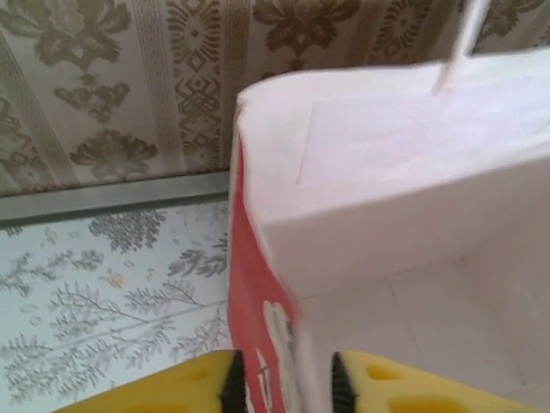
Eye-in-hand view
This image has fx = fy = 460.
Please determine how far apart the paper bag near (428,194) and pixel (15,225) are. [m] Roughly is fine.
Best guess: 0.32 m.
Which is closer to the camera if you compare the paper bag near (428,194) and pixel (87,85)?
Closer: the paper bag near (428,194)
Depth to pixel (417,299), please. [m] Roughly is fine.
It's roughly 0.34 m from the lens.
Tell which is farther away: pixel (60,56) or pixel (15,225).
Farther: pixel (15,225)
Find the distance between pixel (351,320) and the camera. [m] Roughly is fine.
Around 0.34 m.
